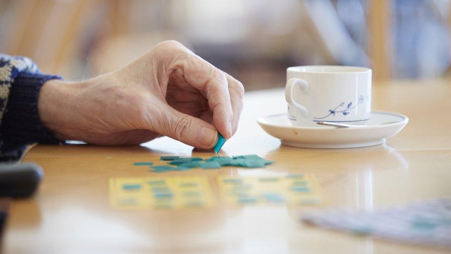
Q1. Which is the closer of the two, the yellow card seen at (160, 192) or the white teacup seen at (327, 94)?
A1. yellow card

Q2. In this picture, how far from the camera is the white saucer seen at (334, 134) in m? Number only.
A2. 0.834

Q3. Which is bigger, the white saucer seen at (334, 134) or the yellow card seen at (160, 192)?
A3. white saucer

